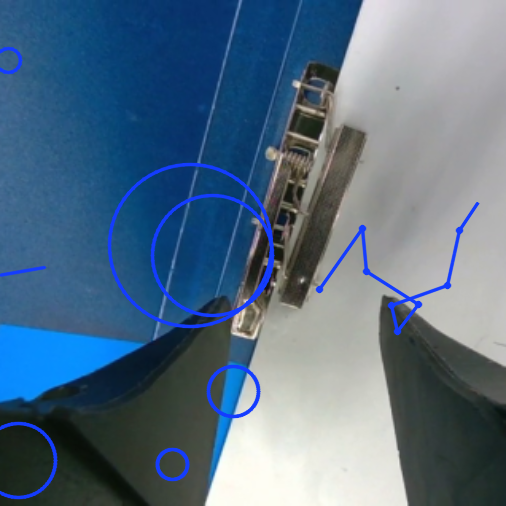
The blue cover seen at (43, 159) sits 15.3 cm from the camera.
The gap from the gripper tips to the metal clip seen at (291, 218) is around 3.3 cm.
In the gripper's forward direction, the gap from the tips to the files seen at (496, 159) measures 5.0 cm.
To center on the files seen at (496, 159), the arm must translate right.
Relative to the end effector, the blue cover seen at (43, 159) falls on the left.
